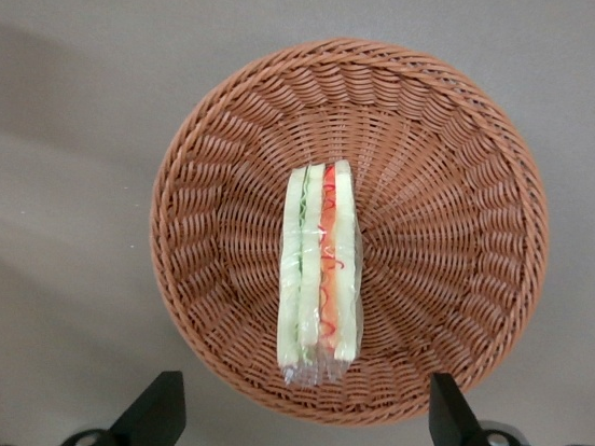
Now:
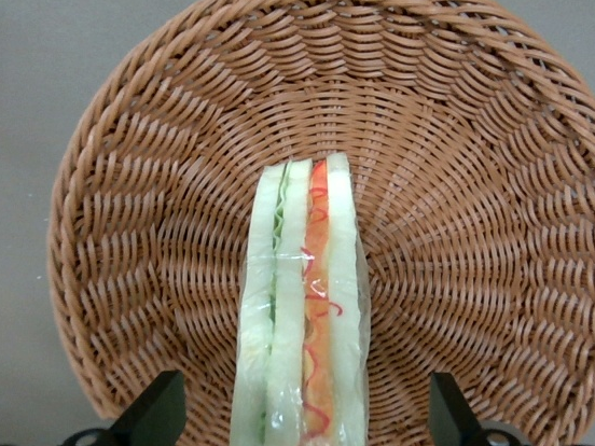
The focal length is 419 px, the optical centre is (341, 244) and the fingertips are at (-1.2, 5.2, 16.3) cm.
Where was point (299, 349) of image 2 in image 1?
[317, 288]
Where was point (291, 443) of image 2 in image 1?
[313, 339]
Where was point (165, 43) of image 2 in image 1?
[227, 91]
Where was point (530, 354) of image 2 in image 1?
[480, 300]
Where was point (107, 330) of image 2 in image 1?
[187, 281]
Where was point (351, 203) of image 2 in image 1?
[351, 195]
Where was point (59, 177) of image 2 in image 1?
[158, 179]
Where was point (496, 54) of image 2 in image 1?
[447, 96]
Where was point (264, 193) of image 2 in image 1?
[293, 188]
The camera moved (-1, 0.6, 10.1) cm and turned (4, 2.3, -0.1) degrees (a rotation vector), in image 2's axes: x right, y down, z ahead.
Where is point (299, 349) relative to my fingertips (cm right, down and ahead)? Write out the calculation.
Match in image 1: (317, 288)
Lens distortion: small
Corrected for the turn = (317, 288) rotated by (-4, -2.3, 0.1) degrees = (300, 318)
Disparity in y = 318 - 349 = -31 px
Pixels from centre = 318 - 244 = 74 px
Depth = (focal length · move down - pixels from centre · move ahead) / disparity = (419 · 0.6 - 74 · 10.1) / (-31) = (251.4 - 747.4) / (-31) = -496 / (-31) = 16.0 cm
Right of the camera = (x - centre x) · depth / focal length = (299 - 341) · 16.0 / 419 = -1.6 cm
Down from the camera = (y - centre y) · depth / focal length = (349 - 244) · 16.0 / 419 = 4.0 cm
From the fingertips = (right, down, depth) - fingertips = (-1.6, 4.0, 16.0) - (-1.2, 5.2, 16.3) = (-0.4, -1.2, -0.3) cm
Between the fingers? maybe
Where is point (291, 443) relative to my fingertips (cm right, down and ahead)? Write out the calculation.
Match in image 1: (313, 339)
Lens distortion: small
Corrected for the turn = (313, 339) rotated by (-4, -2.3, 0.1) degrees = (295, 371)
Disparity in y = 371 - 443 = -72 px
Pixels from centre = 371 - 244 = 127 px
Depth = (focal length · move down - pixels from centre · move ahead) / disparity = (419 · 0.6 - 127 · 10.1) / (-72) = (251.4 - 1282.7) / (-72) = -1031.3 / (-72) = 14.3 cm
Right of the camera = (x - centre x) · depth / focal length = (291 - 341) · 14.3 / 419 = -1.7 cm
Down from the camera = (y - centre y) · depth / focal length = (443 - 244) · 14.3 / 419 = 6.8 cm
From the fingertips = (right, down, depth) - fingertips = (-1.7, 6.8, 14.3) - (-1.2, 5.2, 16.3) = (-0.5, 1.6, -2.0) cm
Between the fingers? maybe
